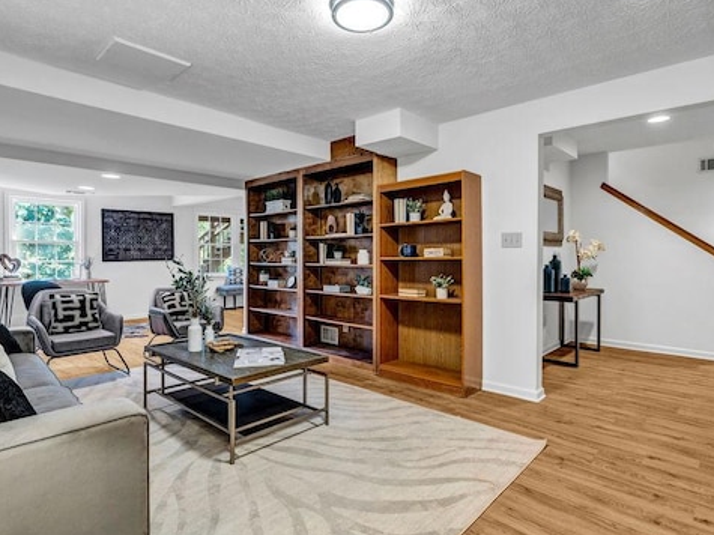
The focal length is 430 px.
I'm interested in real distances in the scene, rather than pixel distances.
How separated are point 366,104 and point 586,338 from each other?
13.3 ft

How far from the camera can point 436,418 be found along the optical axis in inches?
119

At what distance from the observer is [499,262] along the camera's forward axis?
3596mm

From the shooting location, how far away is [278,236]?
18.6 feet

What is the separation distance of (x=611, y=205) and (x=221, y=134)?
4.57m

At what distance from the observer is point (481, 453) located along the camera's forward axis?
2.50 metres

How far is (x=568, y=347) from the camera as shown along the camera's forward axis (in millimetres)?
5169

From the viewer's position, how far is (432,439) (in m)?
2.68

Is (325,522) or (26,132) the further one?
(26,132)

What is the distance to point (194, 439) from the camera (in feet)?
8.83

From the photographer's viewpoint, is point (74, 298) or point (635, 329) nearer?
point (74, 298)

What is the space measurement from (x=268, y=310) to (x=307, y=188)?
163cm

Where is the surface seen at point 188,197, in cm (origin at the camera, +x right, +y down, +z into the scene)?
(-310, -129, 790)

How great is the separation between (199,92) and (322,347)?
9.44 feet

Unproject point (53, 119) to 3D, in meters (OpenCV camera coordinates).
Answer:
(-2.22, -1.08, 3.12)

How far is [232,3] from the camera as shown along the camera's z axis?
207 centimetres

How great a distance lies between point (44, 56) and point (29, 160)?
186 centimetres

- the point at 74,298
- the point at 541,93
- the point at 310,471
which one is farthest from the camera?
the point at 74,298

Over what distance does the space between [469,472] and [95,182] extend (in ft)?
19.3

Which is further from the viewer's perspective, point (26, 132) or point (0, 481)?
point (26, 132)

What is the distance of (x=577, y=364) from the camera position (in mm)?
4281

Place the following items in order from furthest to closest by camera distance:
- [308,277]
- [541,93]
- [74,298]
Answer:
[308,277]
[74,298]
[541,93]

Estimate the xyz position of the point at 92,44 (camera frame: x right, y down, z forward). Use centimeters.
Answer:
(-151, -128, 244)
